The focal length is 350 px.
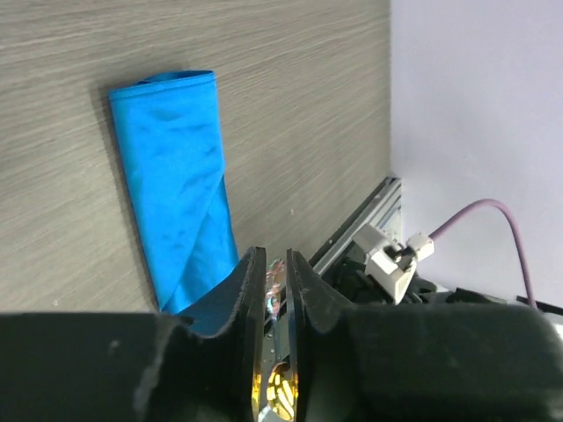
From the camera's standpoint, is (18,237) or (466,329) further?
(18,237)

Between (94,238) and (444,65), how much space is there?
2.064 ft

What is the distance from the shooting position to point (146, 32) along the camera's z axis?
25.4 centimetres

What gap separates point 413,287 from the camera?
0.48 m

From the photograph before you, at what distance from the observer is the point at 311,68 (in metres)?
0.43

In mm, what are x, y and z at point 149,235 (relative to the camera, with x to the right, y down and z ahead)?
(-104, 17, 269)

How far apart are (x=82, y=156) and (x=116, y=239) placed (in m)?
0.07

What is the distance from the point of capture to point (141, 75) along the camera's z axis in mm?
257

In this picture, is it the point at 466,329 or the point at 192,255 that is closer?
the point at 466,329

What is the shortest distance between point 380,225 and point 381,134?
196mm

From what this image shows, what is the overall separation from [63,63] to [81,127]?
0.04 metres

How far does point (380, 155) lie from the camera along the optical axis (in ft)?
2.24

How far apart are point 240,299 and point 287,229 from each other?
14.59 inches

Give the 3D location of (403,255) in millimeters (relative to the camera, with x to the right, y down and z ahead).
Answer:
(112, 40, 321)

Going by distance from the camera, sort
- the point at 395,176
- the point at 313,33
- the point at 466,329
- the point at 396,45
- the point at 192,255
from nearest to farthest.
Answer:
1. the point at 466,329
2. the point at 192,255
3. the point at 313,33
4. the point at 396,45
5. the point at 395,176

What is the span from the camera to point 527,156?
613 millimetres

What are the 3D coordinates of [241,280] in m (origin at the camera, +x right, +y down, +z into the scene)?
(-0.012, 0.020, 0.104)

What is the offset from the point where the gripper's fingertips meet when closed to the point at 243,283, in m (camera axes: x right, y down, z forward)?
(-0.008, 0.002, -0.049)

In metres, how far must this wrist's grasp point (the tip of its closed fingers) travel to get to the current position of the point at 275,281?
0.32

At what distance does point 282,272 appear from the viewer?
18.48 inches

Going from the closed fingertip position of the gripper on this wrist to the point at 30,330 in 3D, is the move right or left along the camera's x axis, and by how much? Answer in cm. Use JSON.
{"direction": "left", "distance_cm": 2.1}

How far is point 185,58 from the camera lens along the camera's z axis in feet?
0.93

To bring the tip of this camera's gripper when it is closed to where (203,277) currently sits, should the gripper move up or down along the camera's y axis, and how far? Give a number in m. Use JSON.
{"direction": "down", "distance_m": 0.042}

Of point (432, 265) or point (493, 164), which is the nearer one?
point (493, 164)

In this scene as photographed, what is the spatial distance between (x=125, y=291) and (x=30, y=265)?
7.5 cm

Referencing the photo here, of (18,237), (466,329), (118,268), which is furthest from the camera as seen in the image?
(118,268)

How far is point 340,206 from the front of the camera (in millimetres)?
579
